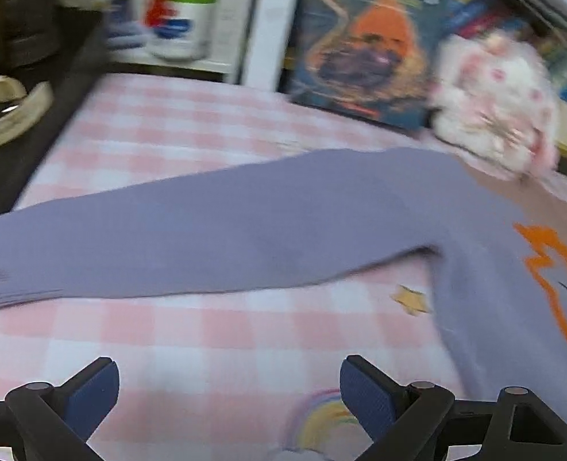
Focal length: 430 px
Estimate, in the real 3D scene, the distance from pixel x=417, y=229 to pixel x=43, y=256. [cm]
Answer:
Approx. 26.1 cm.
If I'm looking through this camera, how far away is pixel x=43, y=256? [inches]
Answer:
Approx. 8.6 in.
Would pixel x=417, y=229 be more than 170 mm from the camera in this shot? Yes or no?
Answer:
Yes.
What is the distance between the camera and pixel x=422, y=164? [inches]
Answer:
Approx. 16.7 in.
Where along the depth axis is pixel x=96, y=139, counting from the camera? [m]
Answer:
Approx. 0.340 m.
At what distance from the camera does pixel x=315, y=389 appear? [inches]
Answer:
Approx. 8.1 in.
